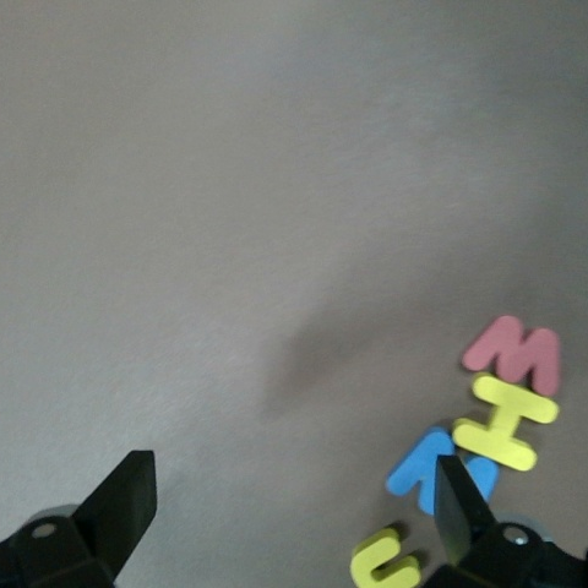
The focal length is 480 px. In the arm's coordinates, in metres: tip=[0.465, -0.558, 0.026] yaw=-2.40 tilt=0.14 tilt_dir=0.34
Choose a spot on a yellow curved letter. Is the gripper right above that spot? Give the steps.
Yellow curved letter: at (366, 566)
Spot straight below the gripper: (311, 446)
Gap right in the image ~ 0.023 m
Gap up in the image ~ -0.048 m
Image right, in the arm's axes = (cos(yaw), sin(yaw)) = (cos(-2.40), sin(-2.40)) = (-0.737, -0.675)
Image up, in the arm's axes = (-sin(yaw), cos(yaw)) = (0.675, -0.737)
Move = gap right * image right + gap up * image up = 0.023 * (-0.737, -0.675) + (-0.048) * (0.675, -0.737) = (-0.049, 0.020) m
Target = tip + move = (0.465, -0.558) + (-0.049, 0.020) = (0.416, -0.538) m
Distance to move = sqrt((-0.049)**2 + 0.020**2) = 0.053 m
Lined up (within 0.02 m)? 0.053 >= 0.02, so no
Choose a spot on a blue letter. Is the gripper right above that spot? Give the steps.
Blue letter: at (420, 469)
Spot straight below the gripper: (311, 446)
Gap right in the image ~ 0.044 m
Gap up in the image ~ -0.007 m
Image right, in the arm's axes = (cos(yaw), sin(yaw)) = (cos(-2.40), sin(-2.40)) = (-0.737, -0.675)
Image up, in the arm's axes = (-sin(yaw), cos(yaw)) = (0.675, -0.737)
Move = gap right * image right + gap up * image up = 0.044 * (-0.737, -0.675) + (-0.007) * (0.675, -0.737) = (-0.037, -0.025) m
Target = tip + move = (0.465, -0.558) + (-0.037, -0.025) = (0.428, -0.583) m
Distance to move = sqrt((-0.037)**2 + (-0.025)**2) = 0.045 m
Lined up (within 0.02 m)? 0.045 >= 0.02, so no
